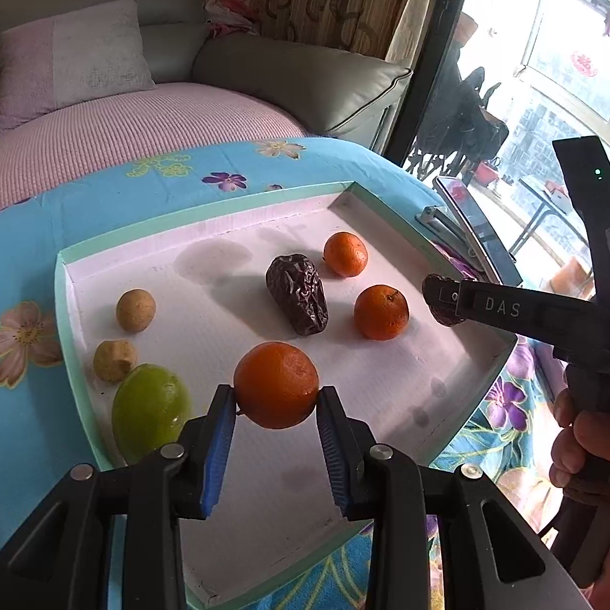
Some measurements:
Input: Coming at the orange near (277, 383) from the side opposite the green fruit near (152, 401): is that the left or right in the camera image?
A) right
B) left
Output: A) right
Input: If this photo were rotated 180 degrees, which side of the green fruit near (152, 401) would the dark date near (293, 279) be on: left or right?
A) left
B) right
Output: A) left
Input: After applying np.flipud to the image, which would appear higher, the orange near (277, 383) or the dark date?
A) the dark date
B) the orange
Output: B) the orange
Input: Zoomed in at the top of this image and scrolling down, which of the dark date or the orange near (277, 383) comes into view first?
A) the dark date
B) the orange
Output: A) the dark date
